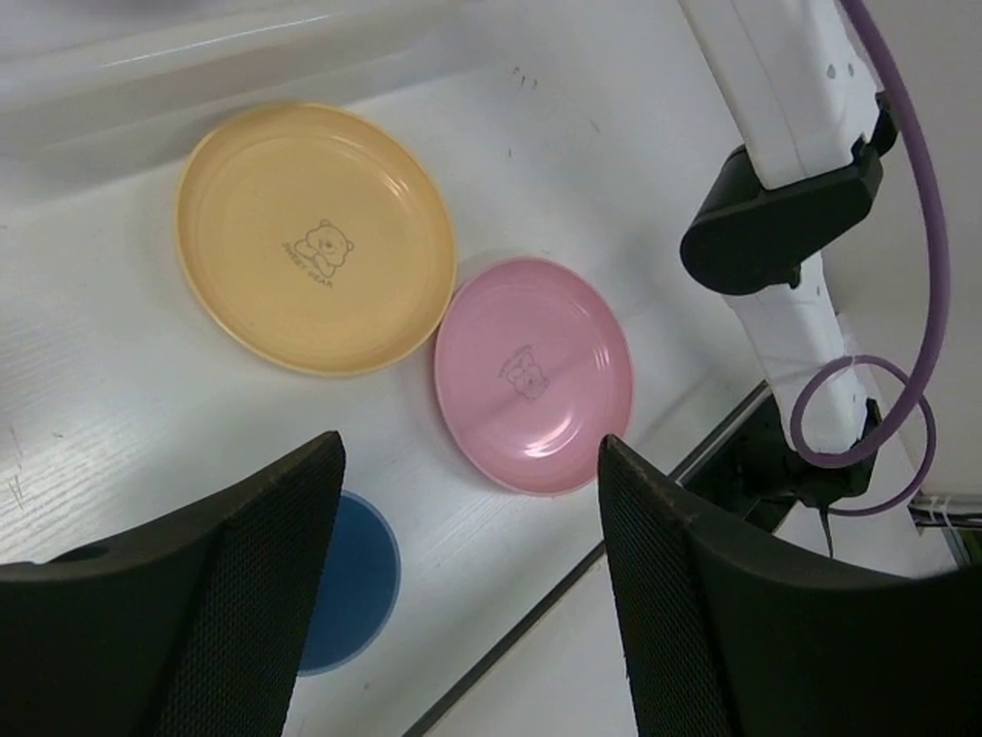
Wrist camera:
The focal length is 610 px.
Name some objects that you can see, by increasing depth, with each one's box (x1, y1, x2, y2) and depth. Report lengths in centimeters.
- white plastic bin: [0, 0, 462, 154]; 26.8 cm
- blue plate: [299, 491, 400, 676]; 31.9 cm
- yellow plate: [176, 104, 456, 376]; 43.5 cm
- pink plate: [434, 258, 634, 494]; 51.8 cm

